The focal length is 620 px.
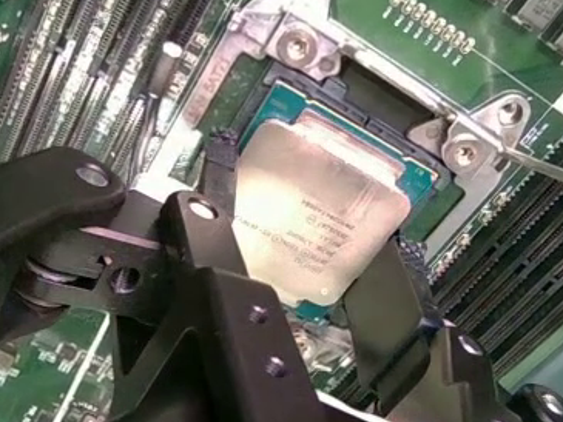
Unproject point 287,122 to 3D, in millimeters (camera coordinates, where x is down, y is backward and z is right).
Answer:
(-20, -141, 1)

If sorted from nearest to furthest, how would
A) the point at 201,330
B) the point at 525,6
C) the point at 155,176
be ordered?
the point at 201,330 < the point at 525,6 < the point at 155,176

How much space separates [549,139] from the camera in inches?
5.94

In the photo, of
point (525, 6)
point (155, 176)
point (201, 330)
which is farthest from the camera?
point (155, 176)

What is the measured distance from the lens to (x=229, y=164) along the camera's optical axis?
13.4cm

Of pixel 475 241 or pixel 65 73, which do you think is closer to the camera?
pixel 65 73

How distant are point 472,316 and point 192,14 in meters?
0.109

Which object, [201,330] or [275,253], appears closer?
[201,330]

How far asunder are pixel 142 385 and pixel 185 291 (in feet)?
0.055

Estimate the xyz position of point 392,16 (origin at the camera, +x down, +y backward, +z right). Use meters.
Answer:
(-0.042, -0.137, 0.024)

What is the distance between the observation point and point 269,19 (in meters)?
0.135

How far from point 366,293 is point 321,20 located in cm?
6.4

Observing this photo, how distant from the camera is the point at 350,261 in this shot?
0.509ft

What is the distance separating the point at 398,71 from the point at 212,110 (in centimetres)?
4.3

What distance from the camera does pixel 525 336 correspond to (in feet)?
0.577

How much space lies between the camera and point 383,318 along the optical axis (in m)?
0.139

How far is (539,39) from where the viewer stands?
0.140 meters

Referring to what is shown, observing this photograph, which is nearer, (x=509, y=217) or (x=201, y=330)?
(x=201, y=330)

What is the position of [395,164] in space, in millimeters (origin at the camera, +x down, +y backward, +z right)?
(-11, -146, 27)

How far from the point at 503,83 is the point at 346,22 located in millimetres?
39

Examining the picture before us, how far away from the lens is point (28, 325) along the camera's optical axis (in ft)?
0.320

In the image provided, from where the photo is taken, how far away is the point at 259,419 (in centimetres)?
6.7
